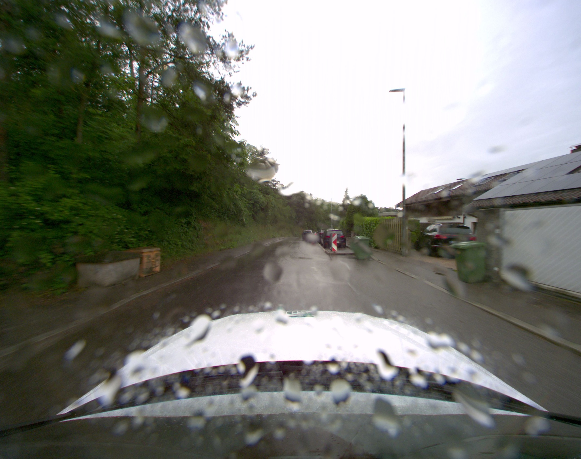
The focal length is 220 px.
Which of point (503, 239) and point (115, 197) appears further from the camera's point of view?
point (115, 197)

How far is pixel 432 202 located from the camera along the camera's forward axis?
21.9 m

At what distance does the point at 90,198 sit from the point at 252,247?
1100 centimetres

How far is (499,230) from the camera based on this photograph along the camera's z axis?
5684mm

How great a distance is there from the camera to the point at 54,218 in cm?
517

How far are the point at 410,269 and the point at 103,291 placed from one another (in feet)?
29.2

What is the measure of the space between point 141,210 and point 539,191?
697 inches

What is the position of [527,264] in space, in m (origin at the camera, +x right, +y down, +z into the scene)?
(5.41, 0.82, 5.03)

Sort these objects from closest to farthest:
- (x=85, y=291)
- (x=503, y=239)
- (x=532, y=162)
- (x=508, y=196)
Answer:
(x=85, y=291)
(x=503, y=239)
(x=508, y=196)
(x=532, y=162)

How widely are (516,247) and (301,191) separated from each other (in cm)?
7070

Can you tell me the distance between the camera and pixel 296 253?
1305cm

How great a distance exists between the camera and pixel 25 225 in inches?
191

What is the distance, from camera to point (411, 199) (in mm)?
24902

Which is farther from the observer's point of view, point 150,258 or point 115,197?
point 115,197

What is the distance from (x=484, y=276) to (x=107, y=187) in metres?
11.5

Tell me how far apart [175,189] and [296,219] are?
59726 millimetres

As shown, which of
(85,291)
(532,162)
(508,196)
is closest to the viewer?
(85,291)

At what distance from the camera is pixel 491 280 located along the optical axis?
5.69 meters

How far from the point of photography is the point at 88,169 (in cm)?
652

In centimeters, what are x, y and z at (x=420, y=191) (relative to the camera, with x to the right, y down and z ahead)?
(1546, -439, 2660)

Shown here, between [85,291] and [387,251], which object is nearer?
[85,291]

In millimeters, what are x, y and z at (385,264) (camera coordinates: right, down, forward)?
(3774, 1492, 9048)

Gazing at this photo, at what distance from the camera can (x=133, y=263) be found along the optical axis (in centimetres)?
610
